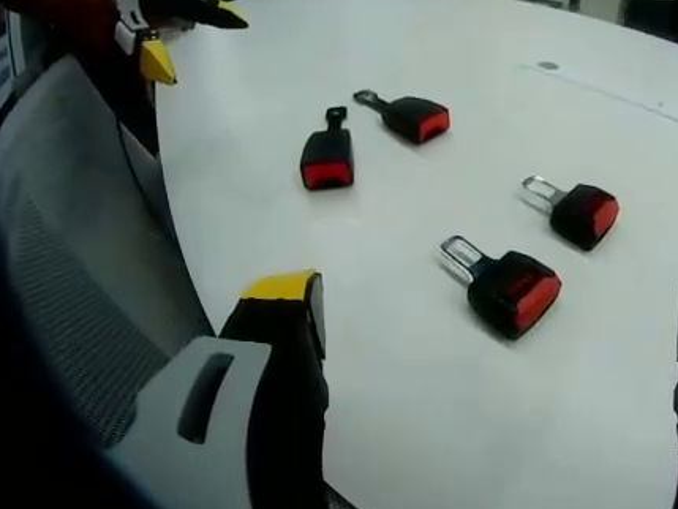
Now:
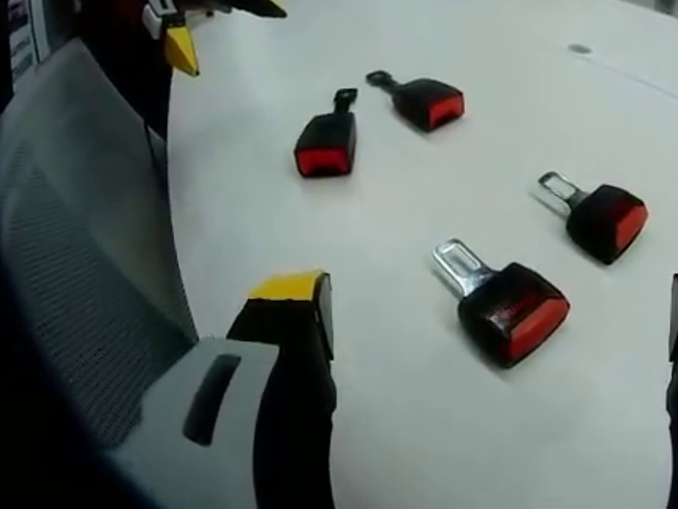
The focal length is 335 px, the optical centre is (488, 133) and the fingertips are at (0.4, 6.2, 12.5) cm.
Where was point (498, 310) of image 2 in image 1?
[503, 289]
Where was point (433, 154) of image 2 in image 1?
[425, 165]
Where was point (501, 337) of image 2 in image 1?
[509, 310]
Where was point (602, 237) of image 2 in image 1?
[582, 228]
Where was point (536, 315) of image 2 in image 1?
[536, 291]
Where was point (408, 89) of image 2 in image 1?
[396, 106]
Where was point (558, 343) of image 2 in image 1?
[554, 317]
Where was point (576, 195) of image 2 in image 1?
[556, 194]
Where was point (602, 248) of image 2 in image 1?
[582, 237]
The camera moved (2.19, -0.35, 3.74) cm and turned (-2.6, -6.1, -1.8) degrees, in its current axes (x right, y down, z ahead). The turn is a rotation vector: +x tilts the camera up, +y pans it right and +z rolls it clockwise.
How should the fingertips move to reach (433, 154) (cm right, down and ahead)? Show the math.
Match in image 1: (425, 165)
Lens distortion: small
With the camera's turn undone = (425, 165) rotated by (2.6, 6.1, 1.8) degrees = (461, 148)
Parallax in x = 461 - 433 = 28 px
Pixels from centre = 461 - 488 = -27 px
Depth = (focal length * move right - pixels from centre * move ahead) / parallax = (335 * 2.19 - (-27) * 3.74) / 28 = (733.65 - (-100.98)) / 28 = 834.63 / 28 = 29.8 cm
Right of the camera = (x - centre x) * depth / focal length = (433 - 488) * 29.8 / 335 = -4.9 cm
Down from the camera = (y - centre y) * depth / focal length = (154 - 133) * 29.8 / 335 = 1.9 cm
From the fingertips = (right, down, depth) - fingertips = (-4.9, 1.9, 29.8) - (0.4, 6.2, 12.5) = (-5.3, -4.3, 17.3) cm
Between the fingers? no
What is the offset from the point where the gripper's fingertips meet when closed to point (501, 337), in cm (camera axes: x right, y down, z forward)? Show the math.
Match in image 1: (509, 310)
Lens distortion: too large to triangulate
Depth by eye: about 14.6 cm
Right of the camera: about 0.6 cm
Down from the camera: about 10.3 cm
From the fingertips = (right, down, depth) - fingertips = (0.6, 10.3, 14.6) - (0.4, 6.2, 12.5) = (0.2, 4.1, 2.1) cm
Between the fingers? no
